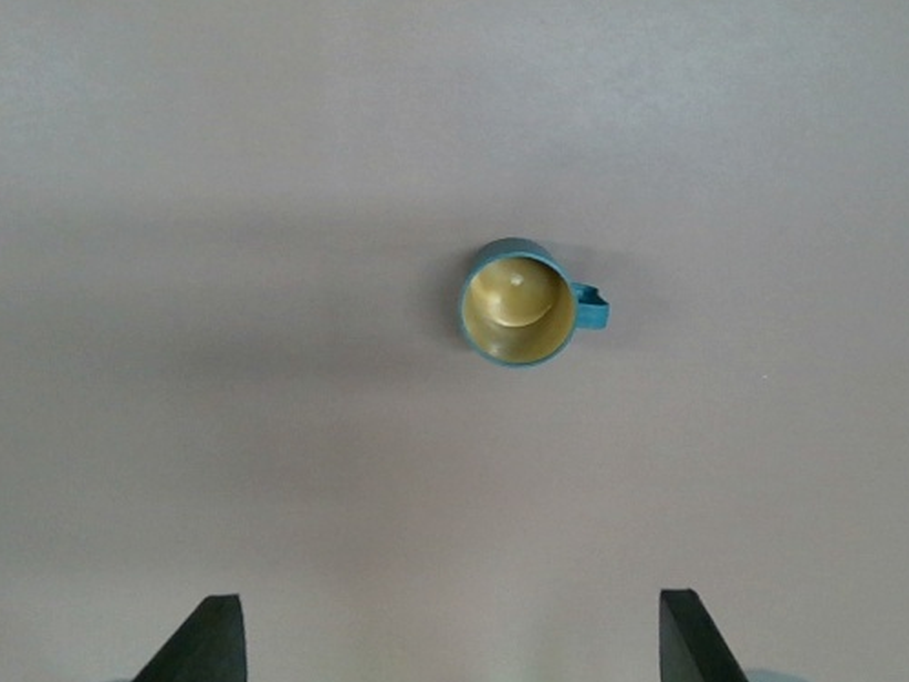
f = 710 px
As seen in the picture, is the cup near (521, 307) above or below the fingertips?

above

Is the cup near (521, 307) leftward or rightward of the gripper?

right

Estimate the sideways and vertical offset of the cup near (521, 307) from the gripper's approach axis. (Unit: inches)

1.3 in right, 1.7 in up

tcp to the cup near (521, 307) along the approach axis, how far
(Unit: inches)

16.5 in

